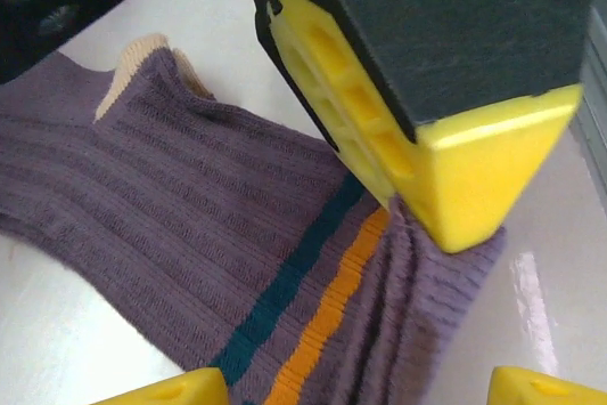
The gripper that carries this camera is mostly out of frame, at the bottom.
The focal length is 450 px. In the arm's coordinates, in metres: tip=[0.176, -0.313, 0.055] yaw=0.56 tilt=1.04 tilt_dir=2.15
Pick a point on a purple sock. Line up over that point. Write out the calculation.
Purple sock: pixel (179, 226)
Where the gripper would land: (358, 397)
Offset right in the picture: about -0.063 m
Offset up in the picture: about 0.064 m
Picture right, in the arm's axes = (cos(yaw), sin(yaw)) = (cos(0.56), sin(0.56)) = (0.847, 0.531)
Picture up, in the arm's axes = (-sin(yaw), cos(yaw)) = (-0.531, 0.847)
Move = offset right * picture right + offset up * picture up = -0.063 * (0.847, 0.531) + 0.064 * (-0.531, 0.847) = (-0.087, 0.021) m
Goal = tip + move = (0.176, -0.313) + (-0.087, 0.021) = (0.089, -0.292) m
Distance to move = sqrt((-0.087)^2 + 0.021^2) = 0.089 m
Lined up already (within 0.02 m)? 0.089 >= 0.02, so no
